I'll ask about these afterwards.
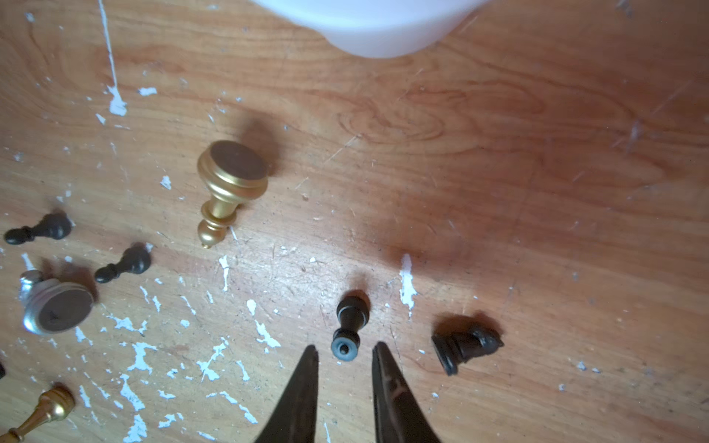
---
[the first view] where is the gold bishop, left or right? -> left
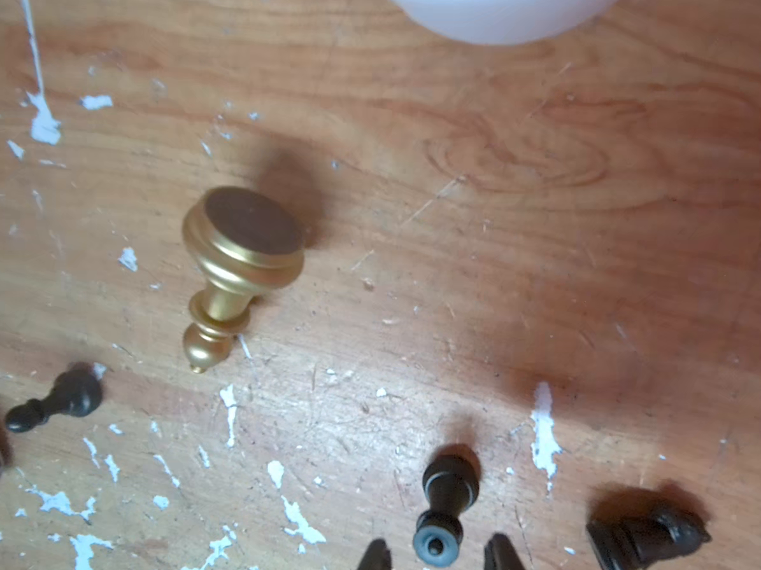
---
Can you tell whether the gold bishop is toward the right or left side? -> left
